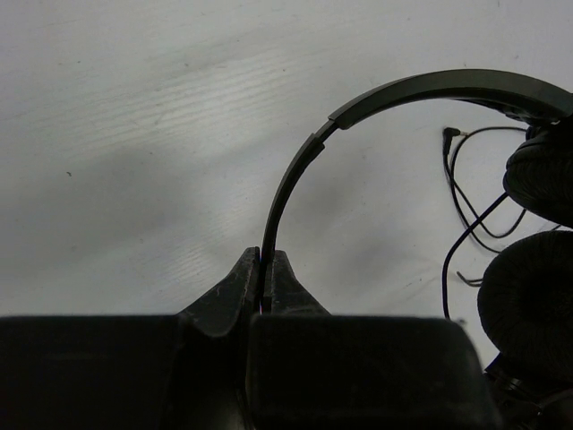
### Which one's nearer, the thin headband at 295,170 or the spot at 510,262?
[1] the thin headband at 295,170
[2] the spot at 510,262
1

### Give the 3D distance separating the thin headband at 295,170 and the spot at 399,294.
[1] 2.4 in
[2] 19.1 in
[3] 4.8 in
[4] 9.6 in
4

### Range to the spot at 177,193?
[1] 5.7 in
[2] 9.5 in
2

